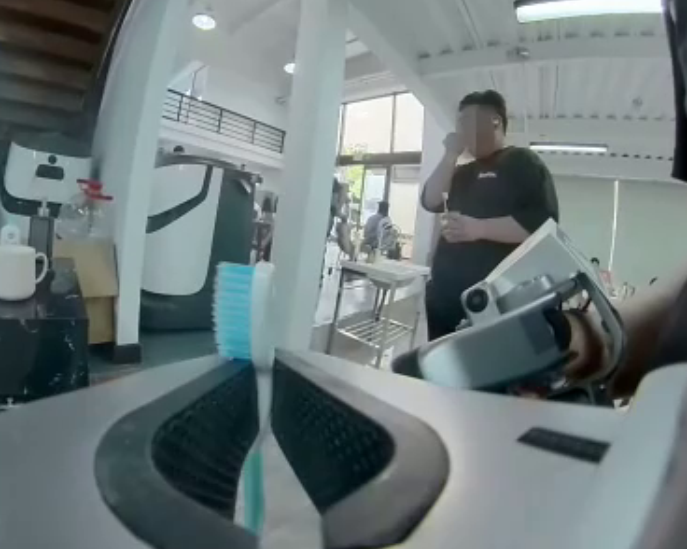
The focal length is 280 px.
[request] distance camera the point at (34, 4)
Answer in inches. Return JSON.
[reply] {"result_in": 19.8}
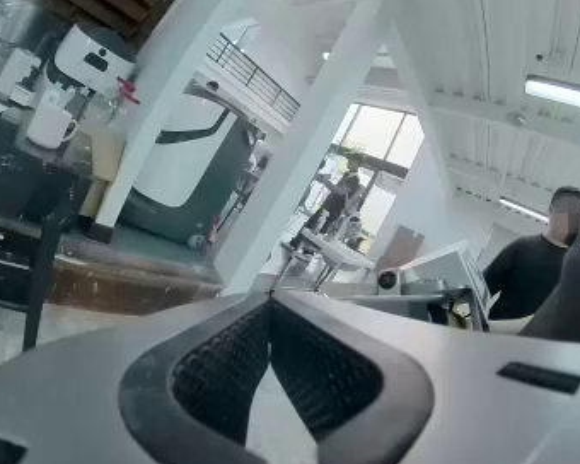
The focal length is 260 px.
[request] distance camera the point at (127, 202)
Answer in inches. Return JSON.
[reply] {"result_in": 56.5}
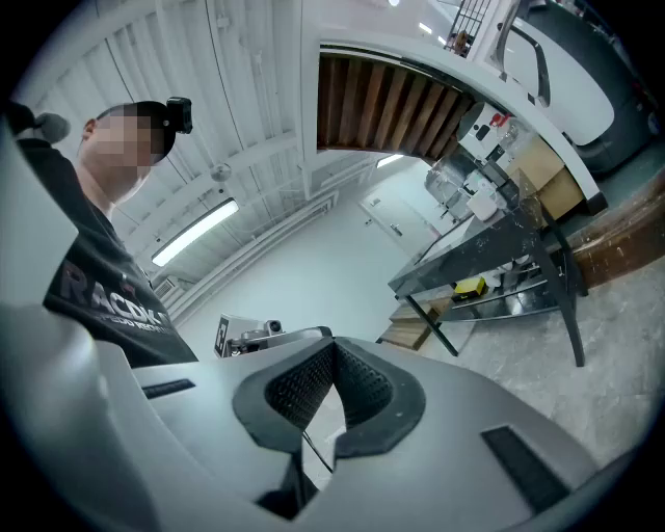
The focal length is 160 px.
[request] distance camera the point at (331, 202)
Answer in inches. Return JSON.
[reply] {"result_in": 125.3}
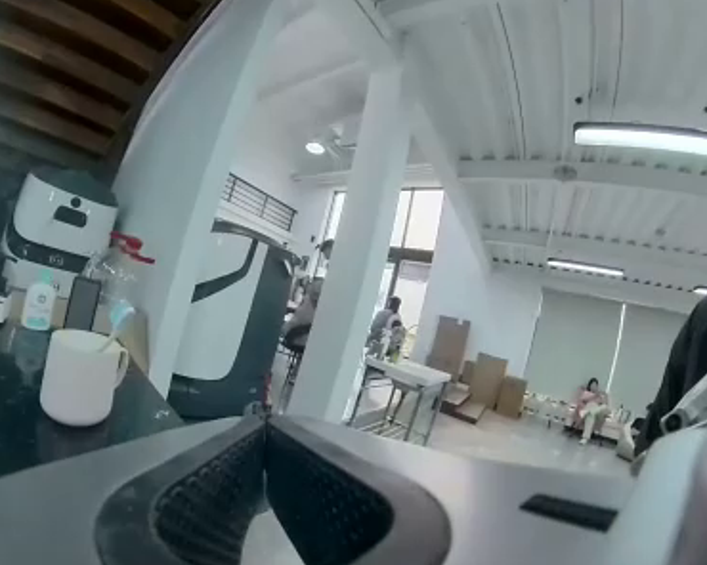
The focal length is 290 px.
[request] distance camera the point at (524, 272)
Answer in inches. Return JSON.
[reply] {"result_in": 240.3}
